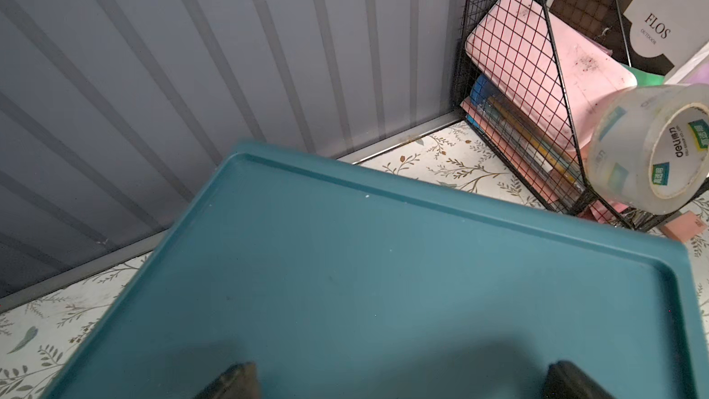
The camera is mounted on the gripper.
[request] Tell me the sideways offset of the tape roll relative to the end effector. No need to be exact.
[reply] right: 22 cm
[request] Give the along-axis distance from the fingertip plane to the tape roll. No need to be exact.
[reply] roughly 18 cm
